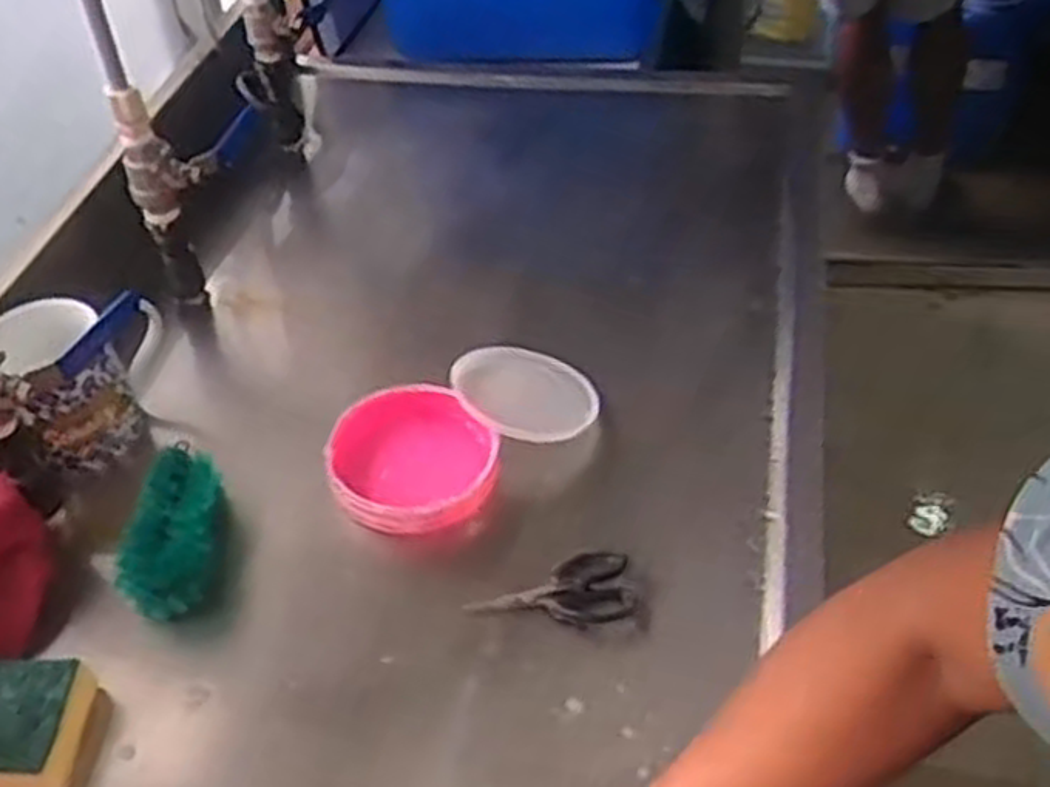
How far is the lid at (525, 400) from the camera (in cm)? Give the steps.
Edges: (449, 372), (598, 417)
Actual span ~ 11.9 cm
Apparent span = sqrt((598 - 449)**2 + (417 - 372)**2) = 156 px
Focal length ~ 1080 px
Distance = focal length * actual span / apparent span = 1080 * 11.9 / 156 = 82.4 cm
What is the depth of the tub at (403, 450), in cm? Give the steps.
Edges: (325, 459), (499, 459)
Actual span ~ 12.8 cm
Apparent span = 499 - 325 = 174 px
Distance = focal length * actual span / apparent span = 1080 * 12.8 / 174 = 79.4 cm
